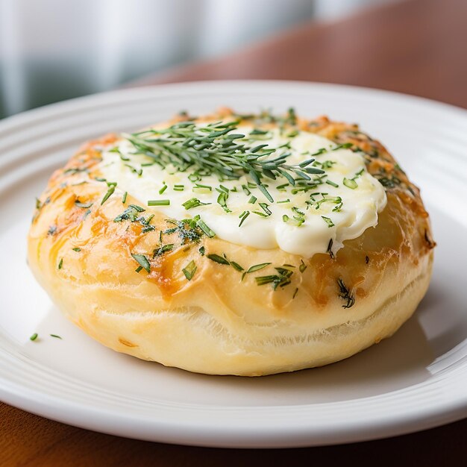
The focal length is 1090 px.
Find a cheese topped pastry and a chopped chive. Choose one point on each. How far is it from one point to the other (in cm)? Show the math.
Cheese topped pastry: pixel (234, 243), depth ≈ 29.4 cm
Chopped chive: pixel (193, 203), depth ≈ 30.4 cm
Gap in the image plane ≈ 1.6 cm
Depth gap = 30.4 - 29.4 = 1.0 cm
Straight-line distance = √(gap in the image plane² + depth gap²) = √(1.6² + 1.0²) = 1.9 cm
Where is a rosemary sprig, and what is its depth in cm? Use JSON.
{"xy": [218, 153], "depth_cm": 32.5}
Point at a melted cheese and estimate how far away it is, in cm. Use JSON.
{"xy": [238, 201], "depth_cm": 30.5}
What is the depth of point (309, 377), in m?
0.300
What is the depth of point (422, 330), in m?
0.326
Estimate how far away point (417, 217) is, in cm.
32.7
